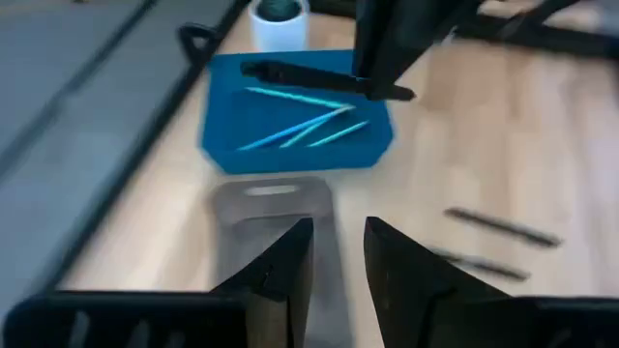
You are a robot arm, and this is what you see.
Who's farther from the camera here, the spot at (x=414, y=252) or the spot at (x=85, y=33)? -> spot at (x=85, y=33)
What is the depth value of the spot at (x=72, y=180) in centimeters? -> 145.9
which one is more distant the spot at (x=355, y=46) or the spot at (x=56, y=30) -> spot at (x=56, y=30)
What's the as-the-crow-flies distance from the spot at (x=269, y=30) to the spot at (x=355, y=46) in centimeters? -> 40.1
Could you estimate how far the spot at (x=269, y=30) is from the camera in centimeters? -> 52.1
The spot at (x=602, y=184) — depth in centimeters? -> 45.0
